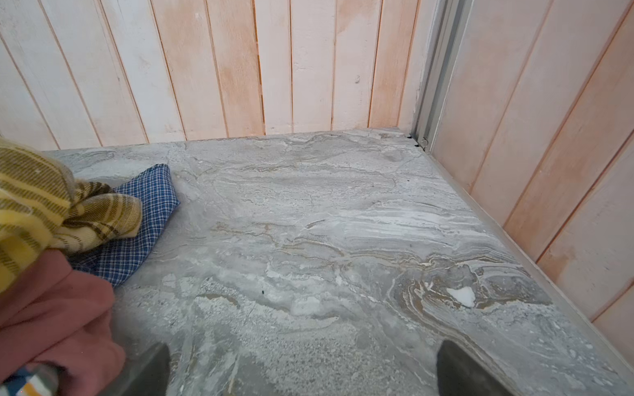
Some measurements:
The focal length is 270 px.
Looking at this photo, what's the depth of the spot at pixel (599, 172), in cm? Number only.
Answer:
26.2
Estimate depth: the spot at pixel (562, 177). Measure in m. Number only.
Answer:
0.293
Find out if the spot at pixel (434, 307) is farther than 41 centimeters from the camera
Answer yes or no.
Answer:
no
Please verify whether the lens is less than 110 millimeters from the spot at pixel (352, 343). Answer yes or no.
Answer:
no
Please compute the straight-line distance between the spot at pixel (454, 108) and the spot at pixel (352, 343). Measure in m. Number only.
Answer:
0.385
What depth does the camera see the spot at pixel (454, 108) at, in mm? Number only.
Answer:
442
